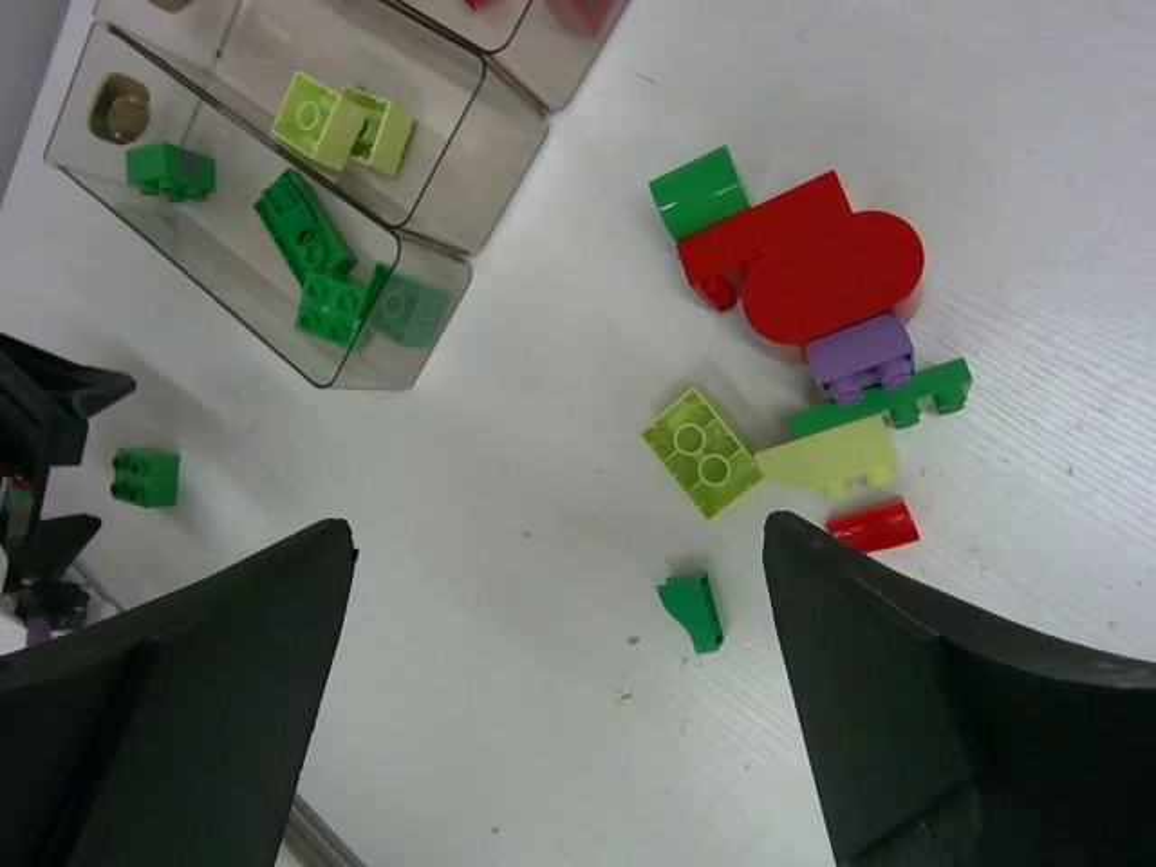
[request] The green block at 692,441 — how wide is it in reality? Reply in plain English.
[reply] About 2.9 centimetres across.
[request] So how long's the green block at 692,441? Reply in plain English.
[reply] Looks like 4.5 centimetres.
